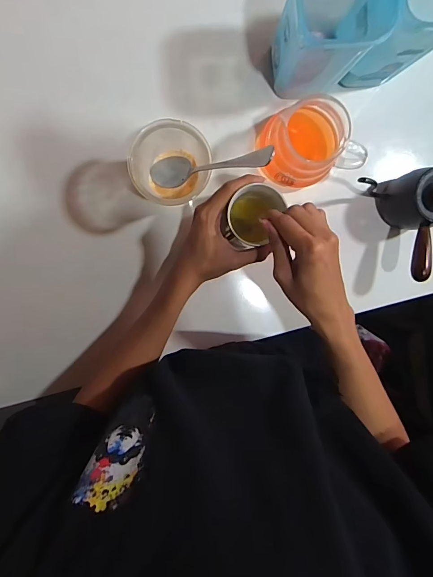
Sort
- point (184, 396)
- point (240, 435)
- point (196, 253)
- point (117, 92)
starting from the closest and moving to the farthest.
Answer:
point (240, 435)
point (184, 396)
point (196, 253)
point (117, 92)

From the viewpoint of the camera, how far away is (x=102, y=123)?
1.519 feet

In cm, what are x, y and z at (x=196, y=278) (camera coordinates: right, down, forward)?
(-2.5, -1.2, 42.9)

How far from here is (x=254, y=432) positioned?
29.6 centimetres

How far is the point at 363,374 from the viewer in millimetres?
384

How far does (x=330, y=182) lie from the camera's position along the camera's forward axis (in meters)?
0.485

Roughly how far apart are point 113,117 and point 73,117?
54mm

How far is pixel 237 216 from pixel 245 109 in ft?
0.483

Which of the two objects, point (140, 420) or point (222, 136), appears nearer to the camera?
point (140, 420)

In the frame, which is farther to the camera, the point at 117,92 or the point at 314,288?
the point at 117,92

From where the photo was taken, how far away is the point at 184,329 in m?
0.488

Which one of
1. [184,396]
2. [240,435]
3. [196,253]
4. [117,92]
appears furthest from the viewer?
[117,92]

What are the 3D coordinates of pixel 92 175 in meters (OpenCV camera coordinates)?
(-0.167, -0.153, 0.474)

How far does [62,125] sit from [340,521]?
0.523 m

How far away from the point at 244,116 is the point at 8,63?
32.2 cm

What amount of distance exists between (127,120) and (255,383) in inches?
14.59

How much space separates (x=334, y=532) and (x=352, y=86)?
49.5 cm

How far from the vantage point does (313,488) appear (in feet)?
0.825

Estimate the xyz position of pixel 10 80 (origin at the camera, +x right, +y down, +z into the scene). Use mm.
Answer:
(-272, -274, 463)

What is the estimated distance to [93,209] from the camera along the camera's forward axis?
1.571ft

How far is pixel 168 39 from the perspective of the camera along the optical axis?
0.462 meters

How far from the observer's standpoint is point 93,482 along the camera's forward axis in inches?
10.45
